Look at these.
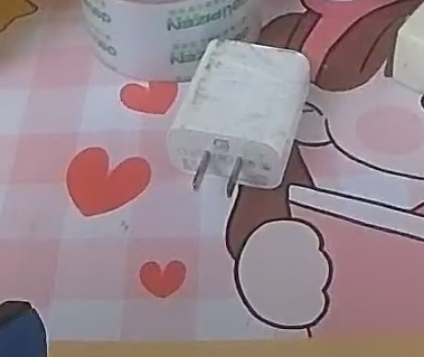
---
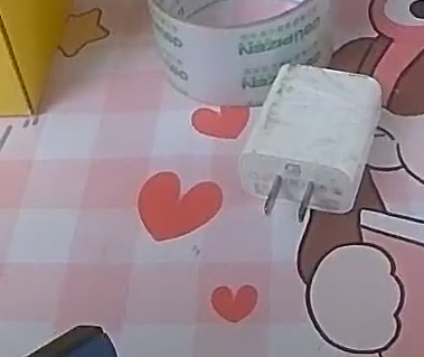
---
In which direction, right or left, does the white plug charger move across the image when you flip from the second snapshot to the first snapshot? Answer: Left.
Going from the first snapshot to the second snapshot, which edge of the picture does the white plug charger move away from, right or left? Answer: Left.
